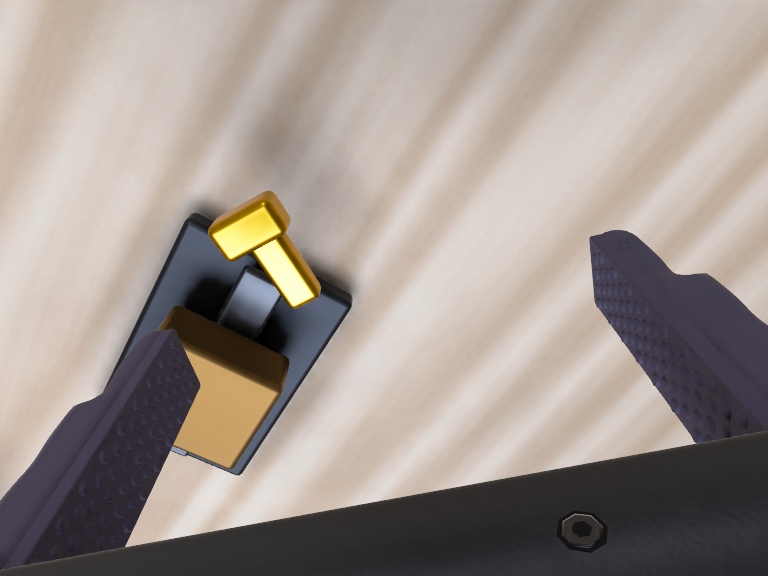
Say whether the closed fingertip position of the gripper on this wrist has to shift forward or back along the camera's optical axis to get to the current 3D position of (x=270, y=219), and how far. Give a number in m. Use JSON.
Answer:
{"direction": "forward", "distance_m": 0.041}

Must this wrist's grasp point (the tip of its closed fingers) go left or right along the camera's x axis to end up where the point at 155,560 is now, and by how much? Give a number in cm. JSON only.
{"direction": "left", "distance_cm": 2.6}

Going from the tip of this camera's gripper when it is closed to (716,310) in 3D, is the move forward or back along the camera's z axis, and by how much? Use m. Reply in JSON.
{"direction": "back", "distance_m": 0.051}

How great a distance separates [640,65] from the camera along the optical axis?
0.720ft

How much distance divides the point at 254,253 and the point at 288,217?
1.9 centimetres

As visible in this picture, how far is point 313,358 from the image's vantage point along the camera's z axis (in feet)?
0.864

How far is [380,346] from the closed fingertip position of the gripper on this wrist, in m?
0.124

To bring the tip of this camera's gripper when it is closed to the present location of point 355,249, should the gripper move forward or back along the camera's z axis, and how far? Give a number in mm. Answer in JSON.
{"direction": "forward", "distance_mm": 100}

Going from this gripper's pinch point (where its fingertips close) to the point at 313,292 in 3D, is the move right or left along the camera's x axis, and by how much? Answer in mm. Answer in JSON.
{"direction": "left", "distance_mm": 26}

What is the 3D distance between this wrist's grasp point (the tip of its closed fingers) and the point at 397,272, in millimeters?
106

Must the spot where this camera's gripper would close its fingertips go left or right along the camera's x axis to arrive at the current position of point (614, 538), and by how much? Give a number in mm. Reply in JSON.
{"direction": "right", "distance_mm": 22}

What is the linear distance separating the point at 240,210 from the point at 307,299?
43 mm

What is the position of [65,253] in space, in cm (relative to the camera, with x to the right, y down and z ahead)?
(-14.2, -1.5, 25.2)

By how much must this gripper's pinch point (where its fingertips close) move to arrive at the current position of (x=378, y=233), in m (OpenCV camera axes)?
(-0.002, -0.031, 0.096)

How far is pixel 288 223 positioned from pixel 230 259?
0.024 metres

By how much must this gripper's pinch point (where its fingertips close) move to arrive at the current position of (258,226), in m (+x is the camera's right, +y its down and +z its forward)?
(-0.043, -0.028, 0.042)

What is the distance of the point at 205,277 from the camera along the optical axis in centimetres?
24.4

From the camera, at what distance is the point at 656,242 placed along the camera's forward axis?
25.2 cm

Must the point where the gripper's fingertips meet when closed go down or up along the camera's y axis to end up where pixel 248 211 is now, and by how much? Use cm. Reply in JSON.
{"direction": "up", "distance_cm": 3.3}

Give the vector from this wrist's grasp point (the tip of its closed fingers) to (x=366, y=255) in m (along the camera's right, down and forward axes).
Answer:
(-0.007, -0.022, 0.101)
